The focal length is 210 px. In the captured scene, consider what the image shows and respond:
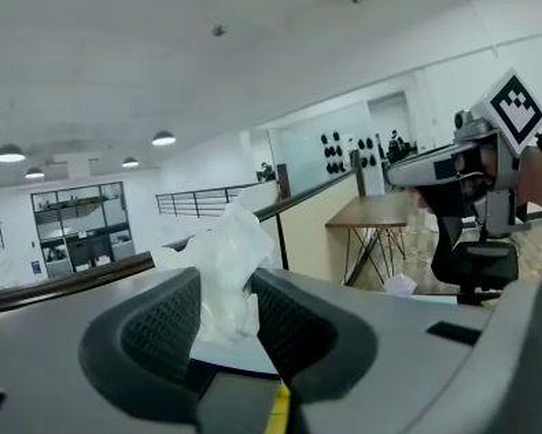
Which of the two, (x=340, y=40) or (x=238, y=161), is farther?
(x=238, y=161)

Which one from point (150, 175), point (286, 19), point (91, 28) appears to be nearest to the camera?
point (91, 28)

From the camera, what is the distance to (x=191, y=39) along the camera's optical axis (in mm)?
2384

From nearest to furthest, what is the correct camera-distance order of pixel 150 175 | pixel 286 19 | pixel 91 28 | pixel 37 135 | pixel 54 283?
pixel 54 283, pixel 91 28, pixel 286 19, pixel 37 135, pixel 150 175

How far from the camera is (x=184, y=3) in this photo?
1.603 meters

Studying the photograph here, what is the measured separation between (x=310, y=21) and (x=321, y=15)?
203 mm

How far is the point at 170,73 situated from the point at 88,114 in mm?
2371

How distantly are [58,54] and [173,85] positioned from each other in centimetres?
253.9

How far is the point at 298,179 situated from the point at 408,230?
323.8 centimetres

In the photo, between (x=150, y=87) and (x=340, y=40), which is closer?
(x=340, y=40)

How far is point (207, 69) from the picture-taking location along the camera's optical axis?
3.482m

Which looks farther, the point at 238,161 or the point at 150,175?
the point at 150,175

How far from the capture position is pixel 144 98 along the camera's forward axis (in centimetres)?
359.8

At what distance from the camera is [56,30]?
104.2 centimetres

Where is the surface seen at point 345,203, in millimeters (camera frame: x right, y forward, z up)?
(783, 2219, 120)

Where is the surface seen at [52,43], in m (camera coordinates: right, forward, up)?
(-2.947, 1.172, 2.276)

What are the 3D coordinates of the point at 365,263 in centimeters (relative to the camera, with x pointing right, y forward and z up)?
(114.3, 255.2, -57.5)

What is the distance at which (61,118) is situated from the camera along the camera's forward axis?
2.835 m

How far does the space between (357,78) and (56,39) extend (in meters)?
4.459

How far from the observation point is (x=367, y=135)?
451.3 cm

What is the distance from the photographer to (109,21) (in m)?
1.371

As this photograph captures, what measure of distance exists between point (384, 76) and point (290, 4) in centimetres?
175.0

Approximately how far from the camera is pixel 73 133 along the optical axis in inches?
139.78
